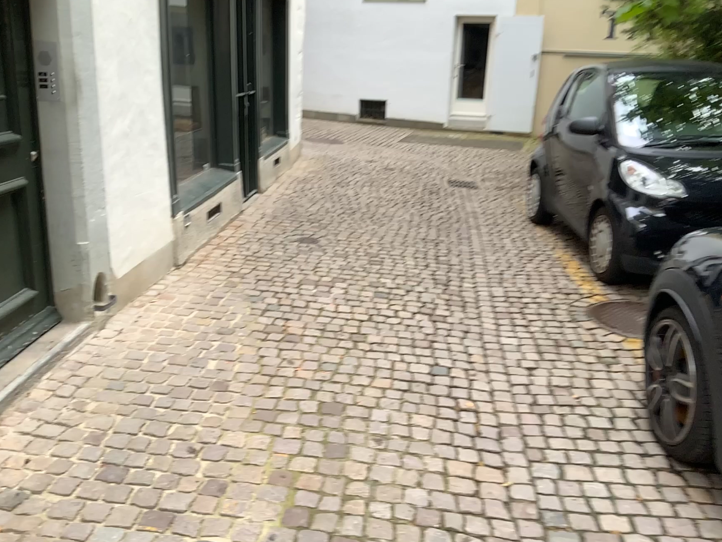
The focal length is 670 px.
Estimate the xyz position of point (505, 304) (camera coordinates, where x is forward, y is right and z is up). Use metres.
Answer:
(4.32, 0.93, -0.22)

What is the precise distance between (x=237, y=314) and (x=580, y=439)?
1994 mm

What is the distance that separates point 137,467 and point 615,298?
327cm

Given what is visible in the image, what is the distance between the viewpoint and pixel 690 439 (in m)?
2.71

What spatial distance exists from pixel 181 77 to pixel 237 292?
1.47 meters

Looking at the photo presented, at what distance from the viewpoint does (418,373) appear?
3319 mm

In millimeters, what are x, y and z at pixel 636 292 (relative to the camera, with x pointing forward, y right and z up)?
(4597, 1877, -146)

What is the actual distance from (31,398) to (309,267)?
2327 millimetres

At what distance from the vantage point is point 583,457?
2680 mm

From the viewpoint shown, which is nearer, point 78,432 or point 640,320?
point 78,432

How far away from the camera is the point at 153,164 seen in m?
3.94

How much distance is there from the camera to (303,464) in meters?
2.53

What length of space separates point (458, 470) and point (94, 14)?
2.60 m

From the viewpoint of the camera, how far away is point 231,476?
2.43m

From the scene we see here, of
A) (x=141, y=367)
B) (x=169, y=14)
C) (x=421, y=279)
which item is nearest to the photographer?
(x=141, y=367)

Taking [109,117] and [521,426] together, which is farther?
[109,117]

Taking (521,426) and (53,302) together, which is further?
(53,302)

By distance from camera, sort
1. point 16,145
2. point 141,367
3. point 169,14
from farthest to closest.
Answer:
point 169,14 > point 141,367 > point 16,145

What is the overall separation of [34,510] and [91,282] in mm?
1451

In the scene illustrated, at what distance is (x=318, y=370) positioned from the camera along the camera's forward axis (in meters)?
3.27

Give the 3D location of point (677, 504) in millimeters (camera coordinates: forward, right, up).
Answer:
(2399, 1117, -824)

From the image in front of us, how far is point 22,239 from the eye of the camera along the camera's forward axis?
118 inches

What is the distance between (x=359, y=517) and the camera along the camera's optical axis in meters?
2.26
